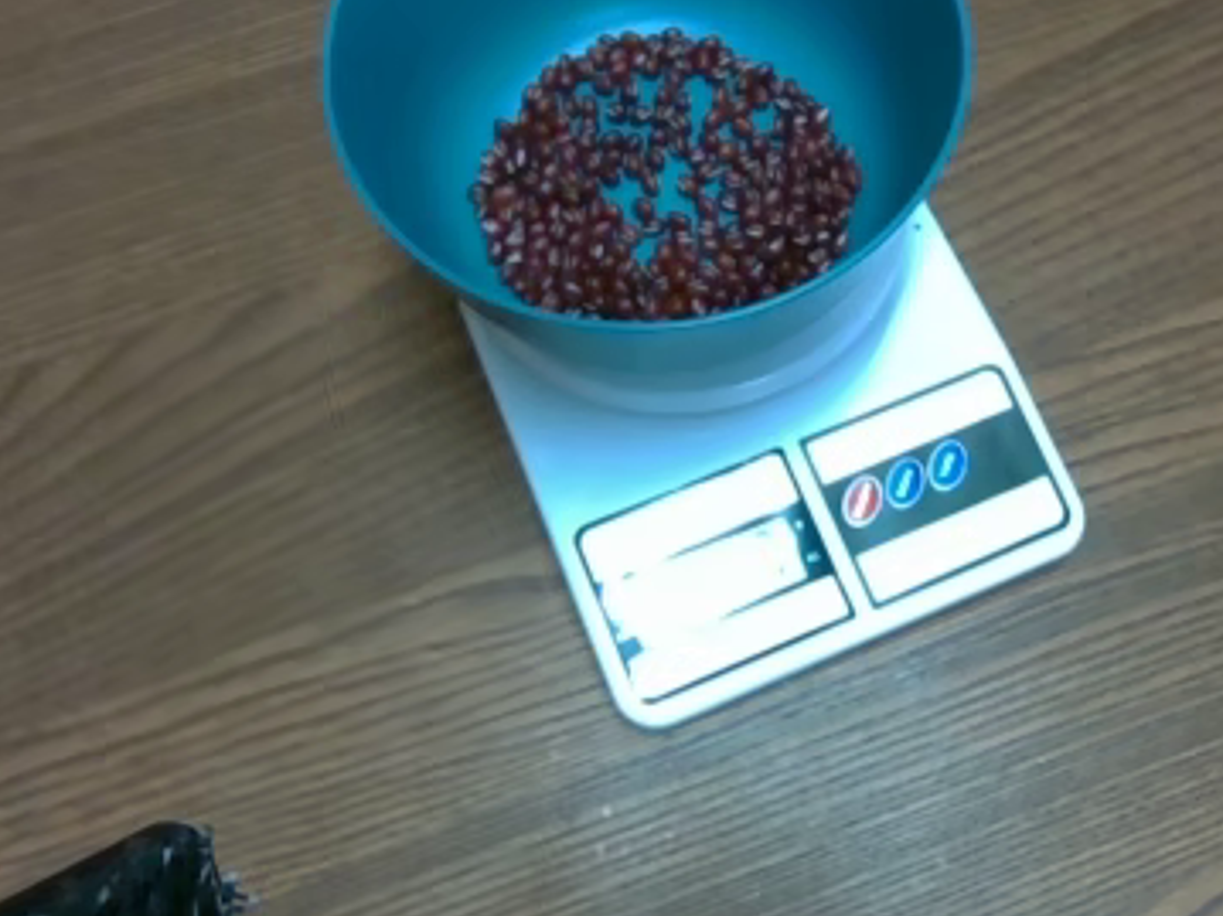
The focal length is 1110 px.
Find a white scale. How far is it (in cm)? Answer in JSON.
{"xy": [795, 502], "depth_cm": 33.1}
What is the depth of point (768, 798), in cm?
32.2
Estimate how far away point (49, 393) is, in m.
0.360
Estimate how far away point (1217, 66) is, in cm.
41.0
